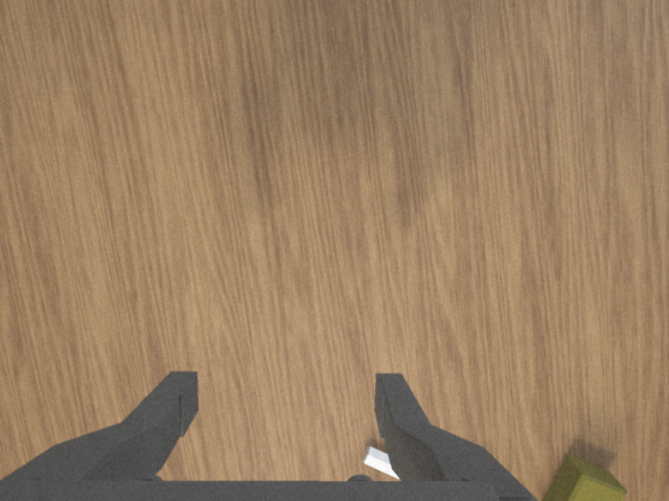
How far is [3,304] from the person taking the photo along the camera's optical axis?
21.9 cm

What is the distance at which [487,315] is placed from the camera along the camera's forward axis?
0.674 ft

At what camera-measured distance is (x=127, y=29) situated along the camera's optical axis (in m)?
0.20

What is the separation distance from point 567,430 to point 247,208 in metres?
0.20

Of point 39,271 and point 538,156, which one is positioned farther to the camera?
point 39,271

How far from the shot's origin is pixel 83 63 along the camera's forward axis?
7.91 inches

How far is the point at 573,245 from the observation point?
199mm

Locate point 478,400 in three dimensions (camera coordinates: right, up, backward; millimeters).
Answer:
(73, -76, -211)

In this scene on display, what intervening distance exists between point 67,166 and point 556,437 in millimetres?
283

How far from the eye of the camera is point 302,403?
21.7 cm

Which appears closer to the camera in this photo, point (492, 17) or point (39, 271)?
point (492, 17)

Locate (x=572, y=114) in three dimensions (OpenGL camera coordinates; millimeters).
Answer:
(110, 63, -191)

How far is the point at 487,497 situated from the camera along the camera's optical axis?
60 millimetres

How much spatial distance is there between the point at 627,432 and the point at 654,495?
1.48 inches

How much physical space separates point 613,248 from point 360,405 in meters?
0.15

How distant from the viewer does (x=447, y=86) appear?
0.19 m

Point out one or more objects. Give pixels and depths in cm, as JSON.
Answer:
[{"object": "block", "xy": [584, 483], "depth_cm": 19.5}]
